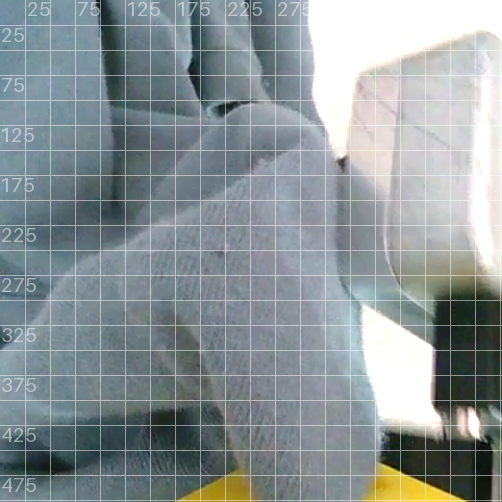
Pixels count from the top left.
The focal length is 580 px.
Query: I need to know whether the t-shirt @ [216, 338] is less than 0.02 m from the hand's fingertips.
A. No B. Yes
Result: A
